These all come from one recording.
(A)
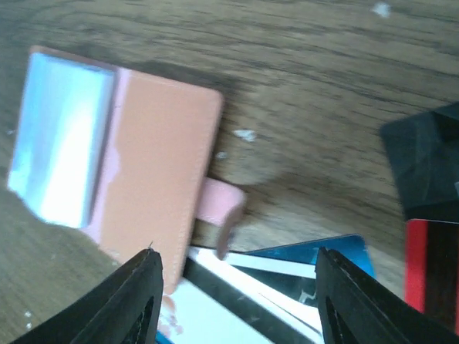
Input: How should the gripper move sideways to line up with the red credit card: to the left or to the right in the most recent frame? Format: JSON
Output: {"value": "right"}
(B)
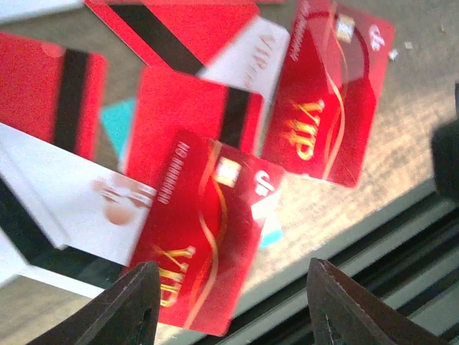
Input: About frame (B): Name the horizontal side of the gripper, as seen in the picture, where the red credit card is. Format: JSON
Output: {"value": "left"}
